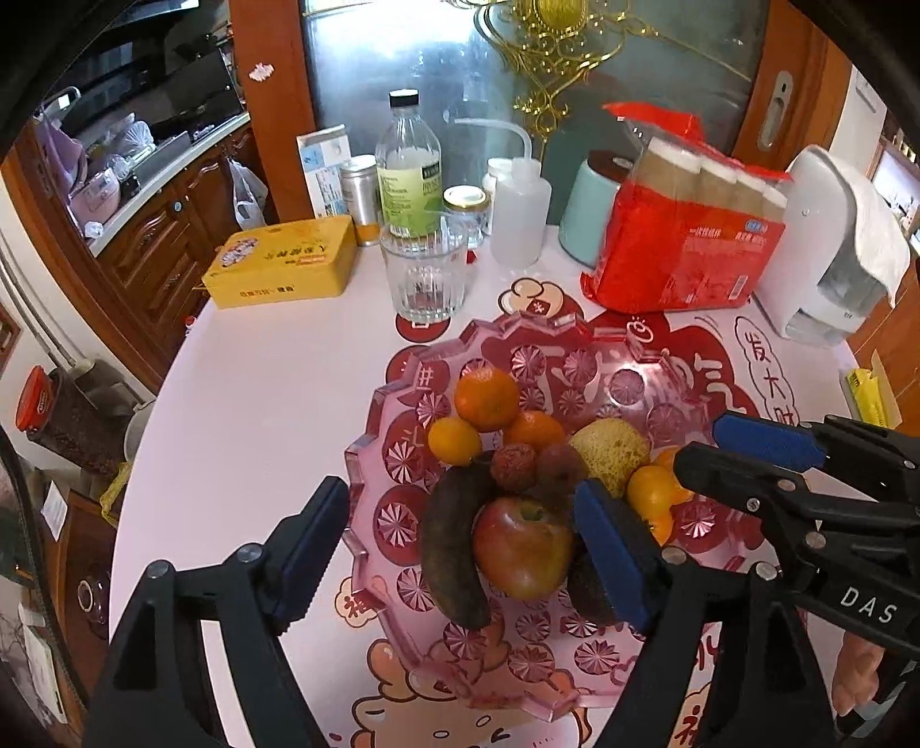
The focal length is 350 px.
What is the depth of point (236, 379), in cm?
31.4
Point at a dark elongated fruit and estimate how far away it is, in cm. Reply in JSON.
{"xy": [461, 492], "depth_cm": 21.5}
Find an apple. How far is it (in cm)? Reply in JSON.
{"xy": [522, 544], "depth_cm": 18.0}
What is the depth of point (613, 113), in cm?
21.0
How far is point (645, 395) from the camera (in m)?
0.257
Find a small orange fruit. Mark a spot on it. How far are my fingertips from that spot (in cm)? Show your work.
Where the fingertips would meet: pixel (457, 482), depth ≈ 13.1 cm
Small orange fruit: pixel (455, 442), depth ≈ 22.7 cm
Forward = object depth − fingertip depth = 22.7 − 13.1 = 9.6 cm
Right of the fingertips ≈ -0.1 cm
Down from the fingertips ≈ -0.1 cm
Distance = √(forward² + right² + down²) = √(9.6² + (-0.1)² + (-0.1)²) = 9.6 cm
